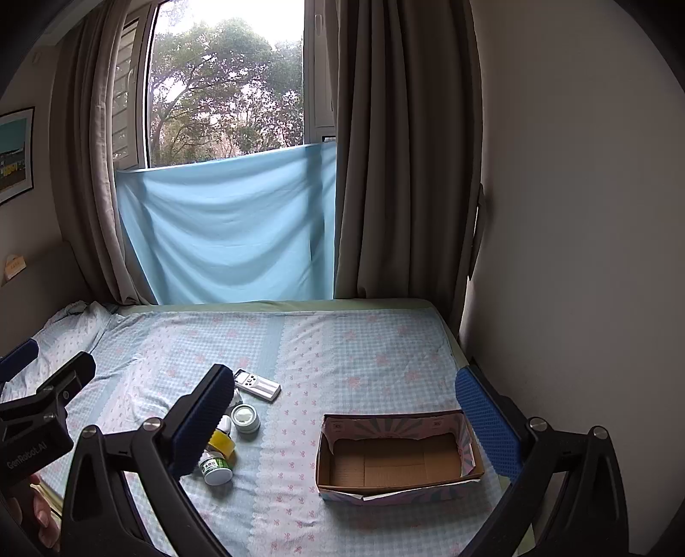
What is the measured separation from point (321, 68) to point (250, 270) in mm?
1019

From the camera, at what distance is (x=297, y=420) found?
0.611 meters

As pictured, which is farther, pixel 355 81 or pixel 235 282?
pixel 235 282

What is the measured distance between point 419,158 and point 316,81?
572 mm

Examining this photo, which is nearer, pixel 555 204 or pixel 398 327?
pixel 555 204

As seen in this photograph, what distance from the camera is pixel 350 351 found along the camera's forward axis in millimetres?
823

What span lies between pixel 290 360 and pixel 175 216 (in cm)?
94.4

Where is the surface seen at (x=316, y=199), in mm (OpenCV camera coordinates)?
(-117, -408, 1106)

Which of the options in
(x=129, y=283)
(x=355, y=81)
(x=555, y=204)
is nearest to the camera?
(x=555, y=204)

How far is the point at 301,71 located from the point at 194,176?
2.272 ft

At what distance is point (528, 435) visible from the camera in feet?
0.194

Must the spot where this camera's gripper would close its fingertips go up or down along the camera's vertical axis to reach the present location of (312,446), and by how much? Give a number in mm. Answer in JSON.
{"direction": "down", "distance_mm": 329}

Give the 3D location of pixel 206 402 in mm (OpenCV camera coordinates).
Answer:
(-52, 42, 83)

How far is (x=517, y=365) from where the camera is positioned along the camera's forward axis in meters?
0.686

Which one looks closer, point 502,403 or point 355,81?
point 502,403

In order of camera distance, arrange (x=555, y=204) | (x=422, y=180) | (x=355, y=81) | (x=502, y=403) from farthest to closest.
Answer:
(x=422, y=180)
(x=355, y=81)
(x=555, y=204)
(x=502, y=403)

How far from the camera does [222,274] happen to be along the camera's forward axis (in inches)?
49.46

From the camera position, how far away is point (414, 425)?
0.511 m

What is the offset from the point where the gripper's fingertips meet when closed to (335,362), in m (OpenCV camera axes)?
(-0.023, 0.178, 0.657)

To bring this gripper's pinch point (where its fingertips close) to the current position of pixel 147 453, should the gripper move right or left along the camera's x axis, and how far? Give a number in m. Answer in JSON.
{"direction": "left", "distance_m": 0.058}

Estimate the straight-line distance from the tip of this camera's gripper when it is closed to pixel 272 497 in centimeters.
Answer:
52.2

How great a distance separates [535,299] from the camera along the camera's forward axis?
61.0cm

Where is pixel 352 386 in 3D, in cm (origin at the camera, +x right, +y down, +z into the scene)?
(2.5, 26.3, 70.0)

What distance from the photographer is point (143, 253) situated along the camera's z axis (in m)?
1.150

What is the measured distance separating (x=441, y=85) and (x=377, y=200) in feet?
1.748

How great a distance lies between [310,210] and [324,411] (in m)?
0.843

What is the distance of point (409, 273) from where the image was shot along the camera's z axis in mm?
1096
